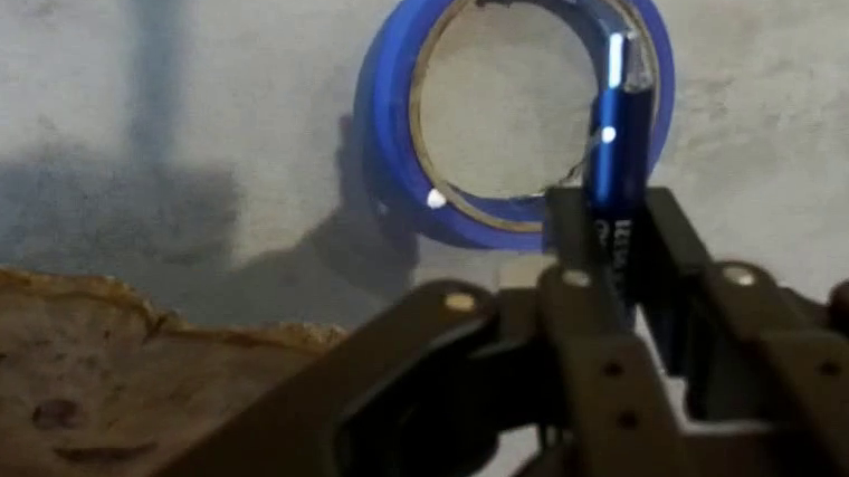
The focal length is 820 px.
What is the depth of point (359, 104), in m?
0.258
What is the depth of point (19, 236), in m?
0.235
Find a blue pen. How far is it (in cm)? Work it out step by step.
Location: (621, 112)
Opposite edges: (586, 165), (647, 172)
Apparent size = √((647 − 586)² + (172 − 165)²) = 61 px
True size ≈ 1.2 cm
Depth = focal length × true size / apparent size = 820 × 1.2 / 61 = 16.1 cm
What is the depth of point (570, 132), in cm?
28.5
